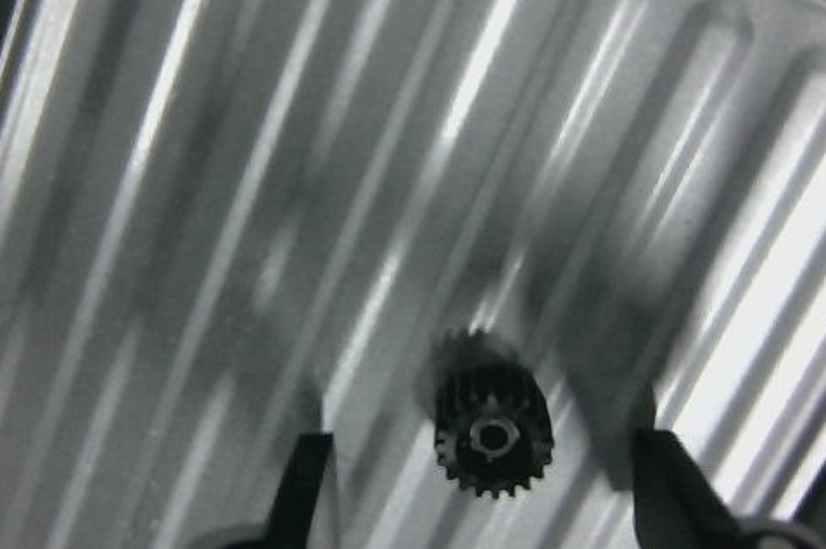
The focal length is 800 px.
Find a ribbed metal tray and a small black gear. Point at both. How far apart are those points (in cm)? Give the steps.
Ribbed metal tray: at (579, 64), depth ≈ 13.7 cm
Small black gear: at (495, 439), depth ≈ 14.2 cm
Difference across the image ≈ 6.7 cm
Depth difference = 14.2 - 13.7 = 0.5 cm
Straight-line distance = sqrt(difference across the image^2 + depth difference^2) = sqrt(6.7^2 + 0.5^2) = 6.7 cm
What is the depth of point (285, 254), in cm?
14.6
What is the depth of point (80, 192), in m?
0.14
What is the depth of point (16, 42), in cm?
13.9
